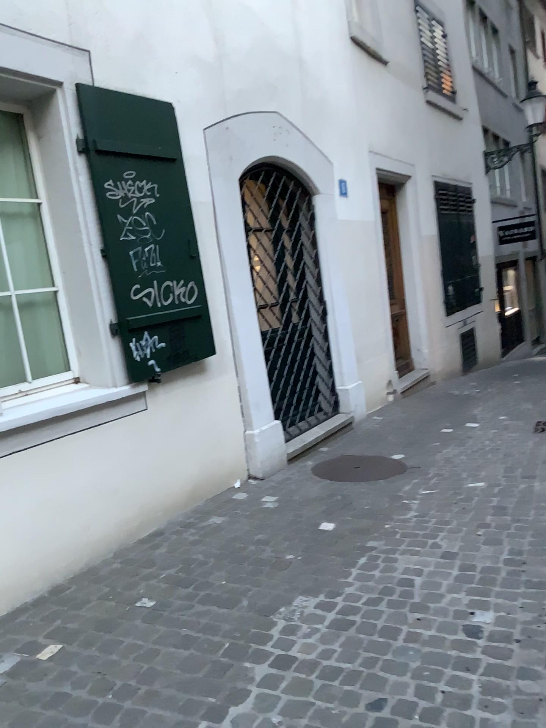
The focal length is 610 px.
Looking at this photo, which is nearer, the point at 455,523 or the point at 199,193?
the point at 455,523

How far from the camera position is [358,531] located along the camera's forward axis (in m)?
3.36

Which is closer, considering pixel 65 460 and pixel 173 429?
pixel 65 460

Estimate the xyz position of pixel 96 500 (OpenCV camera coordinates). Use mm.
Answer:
(-960, 792, 3324)

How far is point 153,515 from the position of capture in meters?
3.69

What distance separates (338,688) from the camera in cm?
203

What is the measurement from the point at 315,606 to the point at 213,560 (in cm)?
74

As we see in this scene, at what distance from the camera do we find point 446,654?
2145 millimetres

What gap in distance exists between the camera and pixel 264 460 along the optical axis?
4.64 meters

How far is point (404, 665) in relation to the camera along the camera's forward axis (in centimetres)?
211

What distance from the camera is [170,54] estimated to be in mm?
3965

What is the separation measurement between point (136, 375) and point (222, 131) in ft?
6.55

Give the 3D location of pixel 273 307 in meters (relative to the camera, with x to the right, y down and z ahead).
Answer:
(0.01, -0.40, 4.90)

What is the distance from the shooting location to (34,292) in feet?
11.2

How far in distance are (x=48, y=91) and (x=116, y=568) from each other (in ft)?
8.46

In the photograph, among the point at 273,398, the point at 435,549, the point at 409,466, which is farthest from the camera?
the point at 273,398

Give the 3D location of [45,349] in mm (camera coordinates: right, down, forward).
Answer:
(-1284, -35, 3441)

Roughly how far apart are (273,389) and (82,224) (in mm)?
2057

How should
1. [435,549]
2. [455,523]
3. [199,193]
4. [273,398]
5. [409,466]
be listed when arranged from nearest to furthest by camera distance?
[435,549] → [455,523] → [199,193] → [409,466] → [273,398]

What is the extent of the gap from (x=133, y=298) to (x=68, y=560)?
1482 millimetres

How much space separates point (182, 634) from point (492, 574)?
1365 mm

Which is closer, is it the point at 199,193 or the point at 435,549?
the point at 435,549

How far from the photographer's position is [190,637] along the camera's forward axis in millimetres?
2441
